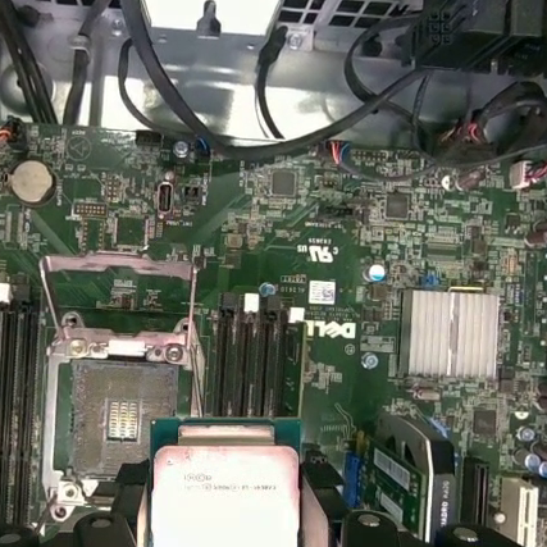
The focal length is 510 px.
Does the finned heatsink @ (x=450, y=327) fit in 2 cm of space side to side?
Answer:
Nope.
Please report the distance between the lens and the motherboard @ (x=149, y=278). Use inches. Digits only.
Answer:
10.0
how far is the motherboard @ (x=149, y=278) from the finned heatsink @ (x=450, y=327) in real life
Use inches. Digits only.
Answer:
5.9
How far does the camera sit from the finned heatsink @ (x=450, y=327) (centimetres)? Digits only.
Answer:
24.8
